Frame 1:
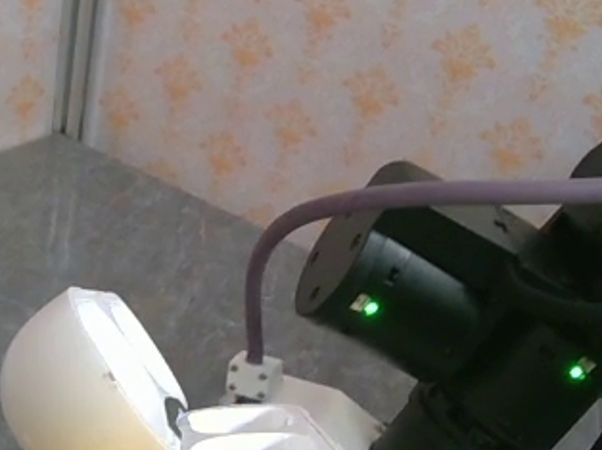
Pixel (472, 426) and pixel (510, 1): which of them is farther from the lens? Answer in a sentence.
Between pixel (510, 1) and pixel (472, 426), the one that lies farther from the camera is pixel (510, 1).
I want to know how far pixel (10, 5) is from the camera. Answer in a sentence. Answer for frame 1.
From the lens, pixel (10, 5) is about 75.7 centimeters away.
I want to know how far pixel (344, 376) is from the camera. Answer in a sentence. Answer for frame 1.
Pixel (344, 376) appears at a camera distance of 60.4 centimeters.
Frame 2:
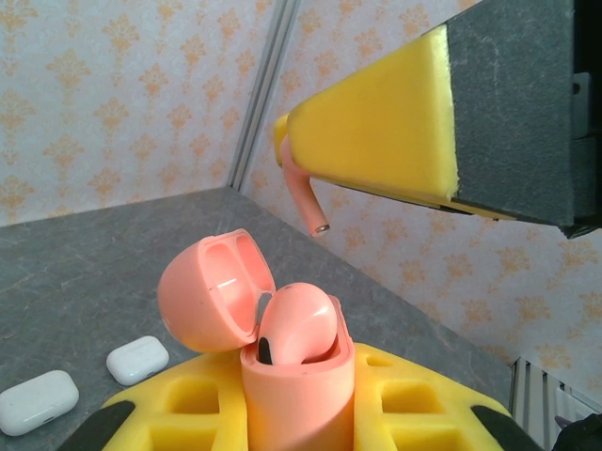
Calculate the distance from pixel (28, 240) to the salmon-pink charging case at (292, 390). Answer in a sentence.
Between pixel (28, 240) and the salmon-pink charging case at (292, 390), the distance is 59.4 centimeters.
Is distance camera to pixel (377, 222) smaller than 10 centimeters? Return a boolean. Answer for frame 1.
false
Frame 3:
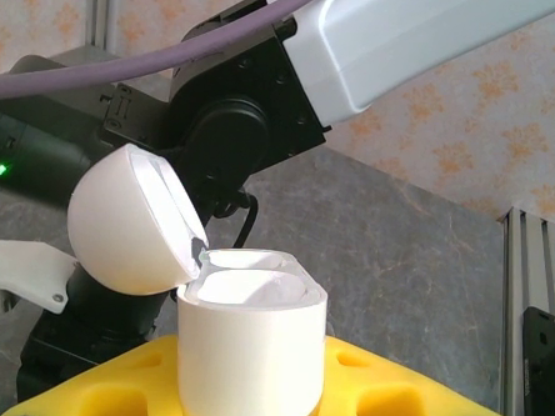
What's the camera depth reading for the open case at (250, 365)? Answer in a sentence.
The open case at (250, 365) is at a depth of 6.1 centimeters.
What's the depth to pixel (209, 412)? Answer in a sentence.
In camera coordinates, pixel (209, 412) has a depth of 6.3 centimeters.
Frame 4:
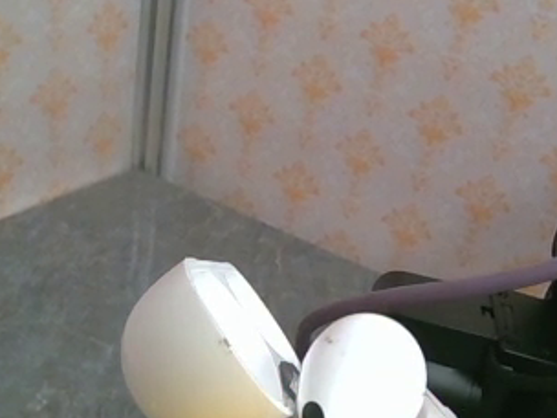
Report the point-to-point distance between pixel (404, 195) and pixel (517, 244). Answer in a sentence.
Measured in 3D, the distance from pixel (404, 195) to pixel (517, 244) is 13.2 centimeters.
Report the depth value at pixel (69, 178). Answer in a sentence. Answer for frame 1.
Measured from the camera, pixel (69, 178) is 77.1 centimeters away.
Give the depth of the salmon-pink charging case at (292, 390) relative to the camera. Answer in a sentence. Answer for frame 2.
The camera is separated from the salmon-pink charging case at (292, 390) by 5.9 centimeters.
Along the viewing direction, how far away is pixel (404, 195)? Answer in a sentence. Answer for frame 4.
The z-distance from the camera to pixel (404, 195) is 77.0 centimeters.
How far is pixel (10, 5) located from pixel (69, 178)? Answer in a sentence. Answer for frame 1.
Between pixel (10, 5) and pixel (69, 178), the distance is 18.4 centimeters.
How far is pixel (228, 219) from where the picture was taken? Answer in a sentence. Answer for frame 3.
The distance from the camera to pixel (228, 219) is 54.1 centimeters.
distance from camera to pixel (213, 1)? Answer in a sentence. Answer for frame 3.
The range from the camera to pixel (213, 1) is 74.0 centimeters.
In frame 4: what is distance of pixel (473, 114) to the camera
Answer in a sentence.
Measured from the camera, pixel (473, 114) is 70.2 centimeters away.
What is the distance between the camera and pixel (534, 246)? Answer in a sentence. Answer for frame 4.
In camera coordinates, pixel (534, 246) has a depth of 71.0 centimeters.
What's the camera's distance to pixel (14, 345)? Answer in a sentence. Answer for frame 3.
The distance from the camera to pixel (14, 345) is 36.1 centimeters.
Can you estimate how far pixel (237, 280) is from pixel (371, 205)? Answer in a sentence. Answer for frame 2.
The vector from pixel (371, 205) to pixel (237, 280) has a length of 72.3 centimeters.
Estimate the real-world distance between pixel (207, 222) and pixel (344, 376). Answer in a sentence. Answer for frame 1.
The real-world distance between pixel (207, 222) and pixel (344, 376) is approximately 23.9 centimeters.
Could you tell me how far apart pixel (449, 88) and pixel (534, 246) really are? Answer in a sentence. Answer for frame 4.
As the crow flies, pixel (449, 88) to pixel (534, 246) is 18.1 centimeters.
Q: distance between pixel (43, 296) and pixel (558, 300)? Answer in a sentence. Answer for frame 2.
The real-world distance between pixel (43, 296) and pixel (558, 300) is approximately 78.6 centimeters.
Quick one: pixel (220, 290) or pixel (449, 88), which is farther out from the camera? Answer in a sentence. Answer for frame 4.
Of pixel (449, 88) and pixel (220, 290), the more remote from the camera is pixel (449, 88).
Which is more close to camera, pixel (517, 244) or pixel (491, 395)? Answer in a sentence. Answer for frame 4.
Looking at pixel (517, 244) and pixel (491, 395), what sits nearer the lens is pixel (491, 395).
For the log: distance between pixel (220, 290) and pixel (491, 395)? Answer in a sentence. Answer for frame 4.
Between pixel (220, 290) and pixel (491, 395), the distance is 23.0 centimeters.
